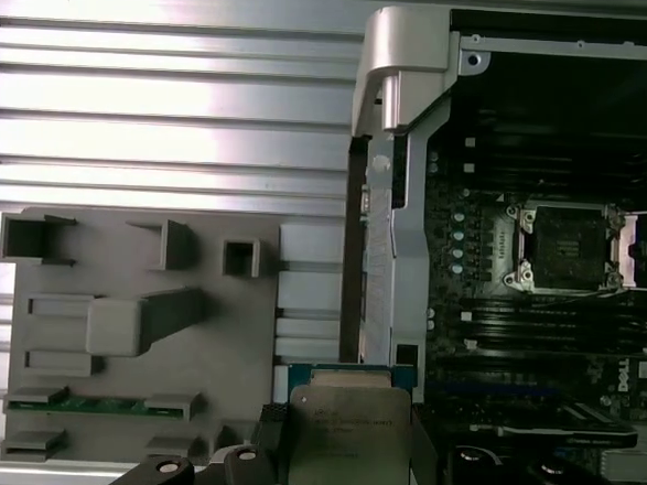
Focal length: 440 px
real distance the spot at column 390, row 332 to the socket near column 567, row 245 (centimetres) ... 22.6
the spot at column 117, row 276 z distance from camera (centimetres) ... 36.2
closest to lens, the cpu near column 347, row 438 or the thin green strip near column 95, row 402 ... cpu
